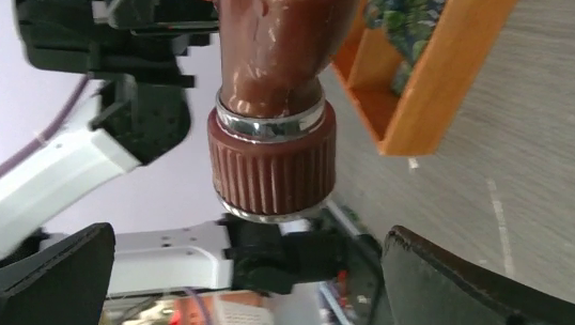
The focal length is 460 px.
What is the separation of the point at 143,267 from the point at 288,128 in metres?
0.405

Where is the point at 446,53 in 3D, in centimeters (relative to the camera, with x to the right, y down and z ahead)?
(10.8, -7.4, 32.6)

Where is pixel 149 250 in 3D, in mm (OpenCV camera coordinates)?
(-145, 92, 472)

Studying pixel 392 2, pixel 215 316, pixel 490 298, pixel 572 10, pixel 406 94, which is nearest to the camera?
pixel 490 298

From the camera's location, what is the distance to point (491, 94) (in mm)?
334

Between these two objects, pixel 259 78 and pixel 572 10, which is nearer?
pixel 259 78

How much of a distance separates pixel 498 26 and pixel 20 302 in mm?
327

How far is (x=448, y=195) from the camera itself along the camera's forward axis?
0.382 metres

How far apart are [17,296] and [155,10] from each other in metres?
0.177

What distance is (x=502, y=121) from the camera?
0.325 meters

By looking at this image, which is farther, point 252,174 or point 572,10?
point 572,10

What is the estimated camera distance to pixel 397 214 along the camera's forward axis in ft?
1.495

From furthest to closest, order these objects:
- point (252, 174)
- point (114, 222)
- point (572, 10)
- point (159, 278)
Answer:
point (114, 222) → point (159, 278) → point (572, 10) → point (252, 174)

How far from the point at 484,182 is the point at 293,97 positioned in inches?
10.74

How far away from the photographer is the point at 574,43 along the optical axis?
0.895ft

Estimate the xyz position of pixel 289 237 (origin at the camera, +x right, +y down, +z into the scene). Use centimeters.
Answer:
(0.1, 8.9, 54.4)

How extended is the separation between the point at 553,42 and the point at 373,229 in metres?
0.265

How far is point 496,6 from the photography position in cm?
31.0

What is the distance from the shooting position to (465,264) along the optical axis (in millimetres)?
107

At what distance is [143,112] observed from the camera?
347mm

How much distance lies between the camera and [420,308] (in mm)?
116

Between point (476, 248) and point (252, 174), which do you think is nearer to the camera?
point (252, 174)

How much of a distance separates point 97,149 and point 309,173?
28.4cm
